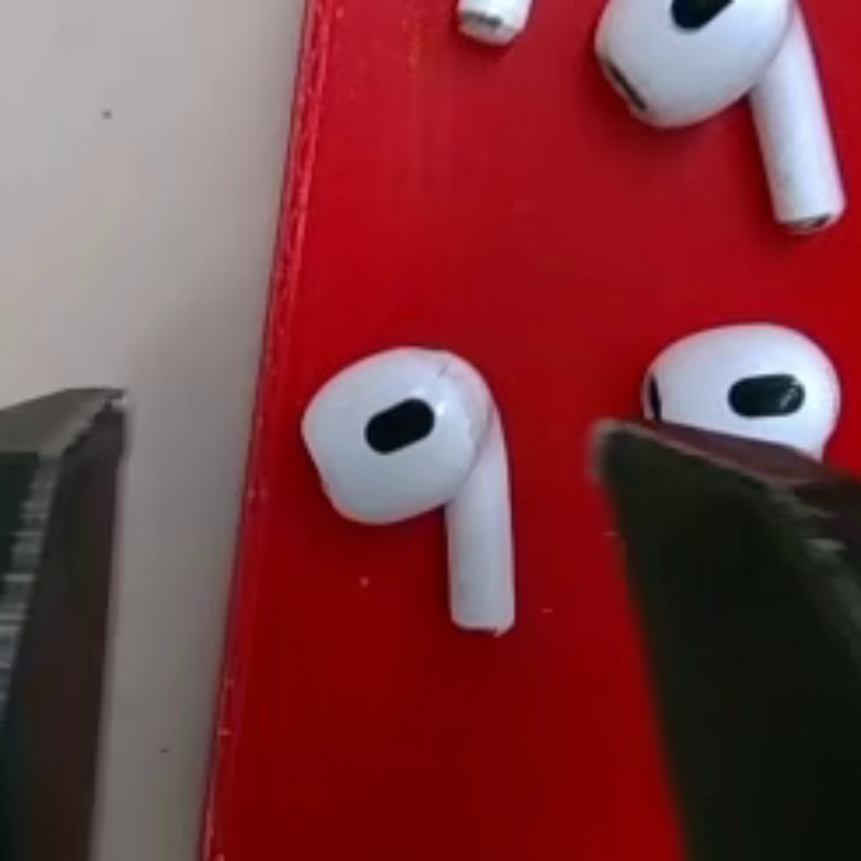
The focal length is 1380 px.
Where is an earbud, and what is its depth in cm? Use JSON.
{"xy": [404, 428], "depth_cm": 12.3}
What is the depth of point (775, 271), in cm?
13.4
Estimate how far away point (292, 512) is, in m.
0.130
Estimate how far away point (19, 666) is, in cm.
6.9
